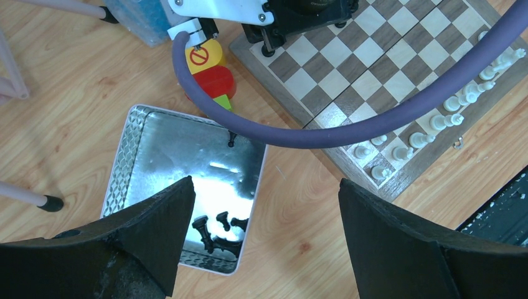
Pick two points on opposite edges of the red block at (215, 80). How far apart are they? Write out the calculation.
True span ≈ 3.7 cm
Edge pixels: (210, 68), (221, 95)
Span in pixels = sqrt((221 - 210)^2 + (95 - 68)^2) = 29 px
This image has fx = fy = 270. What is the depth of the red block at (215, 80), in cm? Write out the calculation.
Depth = focal length * true span / span in pixels = 270 * 3.7 / 29 = 34.4 cm
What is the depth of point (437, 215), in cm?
35.9
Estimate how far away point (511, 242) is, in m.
0.357
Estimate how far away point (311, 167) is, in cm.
36.3
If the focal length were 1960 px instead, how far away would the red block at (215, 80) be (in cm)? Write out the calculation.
Depth = focal length * true span / span in pixels = 1960 * 3.7 / 29 = 250.1 cm
